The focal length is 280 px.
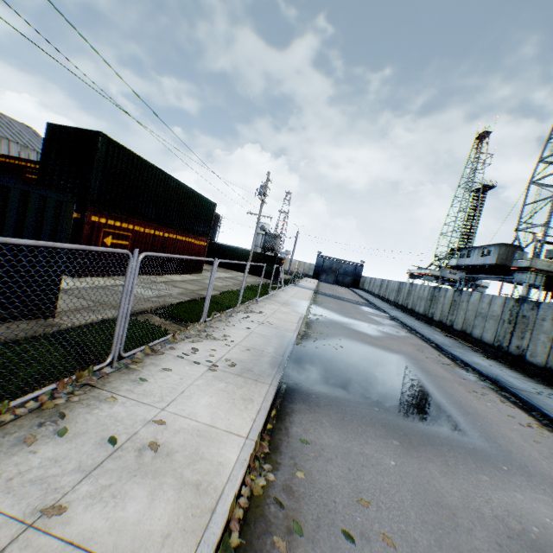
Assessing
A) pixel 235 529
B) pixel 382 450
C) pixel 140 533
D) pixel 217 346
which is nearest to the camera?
pixel 140 533

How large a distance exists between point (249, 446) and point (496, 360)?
1612 centimetres

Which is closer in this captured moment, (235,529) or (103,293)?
(235,529)

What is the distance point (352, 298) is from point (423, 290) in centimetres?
1046

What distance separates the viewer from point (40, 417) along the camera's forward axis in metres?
3.47

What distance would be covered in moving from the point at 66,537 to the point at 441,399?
8475 mm

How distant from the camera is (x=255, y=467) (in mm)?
3711

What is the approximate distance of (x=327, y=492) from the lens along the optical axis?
3.58 m

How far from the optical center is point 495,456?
539 cm

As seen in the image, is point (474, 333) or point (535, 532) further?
point (474, 333)

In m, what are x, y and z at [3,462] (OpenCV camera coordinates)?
(-2.74, 1.87, 2.77)

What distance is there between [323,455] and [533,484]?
384 centimetres

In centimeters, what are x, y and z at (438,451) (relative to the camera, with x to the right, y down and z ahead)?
(300, 324, 512)

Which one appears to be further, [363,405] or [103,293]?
[103,293]

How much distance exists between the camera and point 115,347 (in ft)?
16.1

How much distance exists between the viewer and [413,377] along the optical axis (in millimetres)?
9195

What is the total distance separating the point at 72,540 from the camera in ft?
7.37

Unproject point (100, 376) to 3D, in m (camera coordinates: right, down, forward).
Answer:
(-2.98, 1.69, 4.69)

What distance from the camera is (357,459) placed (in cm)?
438

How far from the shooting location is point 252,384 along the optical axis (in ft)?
18.6

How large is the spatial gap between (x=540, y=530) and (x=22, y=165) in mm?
32557

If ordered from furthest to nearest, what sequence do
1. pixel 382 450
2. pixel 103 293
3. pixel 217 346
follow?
pixel 103 293
pixel 217 346
pixel 382 450

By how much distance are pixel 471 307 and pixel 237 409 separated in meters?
19.6
